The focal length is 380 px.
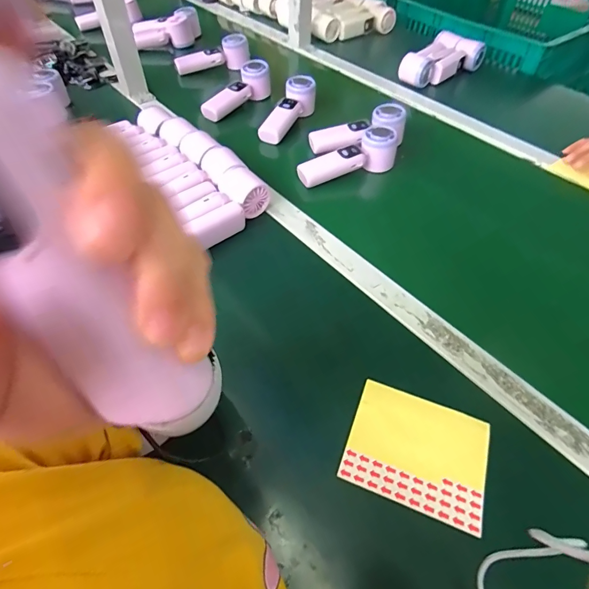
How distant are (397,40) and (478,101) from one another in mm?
327

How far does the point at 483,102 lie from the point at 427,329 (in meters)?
0.757

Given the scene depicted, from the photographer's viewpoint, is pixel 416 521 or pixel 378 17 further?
pixel 378 17

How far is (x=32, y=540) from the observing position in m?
0.166

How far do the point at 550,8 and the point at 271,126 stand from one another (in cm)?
136.0

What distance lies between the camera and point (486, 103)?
3.005ft

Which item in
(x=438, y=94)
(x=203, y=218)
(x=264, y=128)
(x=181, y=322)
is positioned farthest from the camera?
(x=438, y=94)

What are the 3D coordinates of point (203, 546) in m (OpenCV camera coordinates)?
(-0.052, 0.144, 0.217)

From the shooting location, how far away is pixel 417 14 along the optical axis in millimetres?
1073

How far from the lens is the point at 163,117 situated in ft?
2.019

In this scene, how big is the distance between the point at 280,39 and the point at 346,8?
0.221m

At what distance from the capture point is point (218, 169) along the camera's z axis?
0.535 metres

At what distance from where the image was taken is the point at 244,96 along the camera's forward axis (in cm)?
74.1

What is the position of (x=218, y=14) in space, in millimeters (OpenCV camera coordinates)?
(-232, -853, 1153)

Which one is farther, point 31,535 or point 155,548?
point 155,548

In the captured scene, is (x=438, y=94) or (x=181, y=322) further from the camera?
(x=438, y=94)

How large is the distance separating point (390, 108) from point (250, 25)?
2.244ft

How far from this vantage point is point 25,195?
0.086m

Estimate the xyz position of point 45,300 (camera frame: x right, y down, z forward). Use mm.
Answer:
(-62, 1, 94)

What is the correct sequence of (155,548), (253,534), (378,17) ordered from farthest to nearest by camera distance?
(378,17)
(253,534)
(155,548)

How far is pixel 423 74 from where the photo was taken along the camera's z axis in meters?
0.796

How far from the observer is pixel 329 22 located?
94.5 centimetres

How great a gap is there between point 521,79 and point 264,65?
674 mm
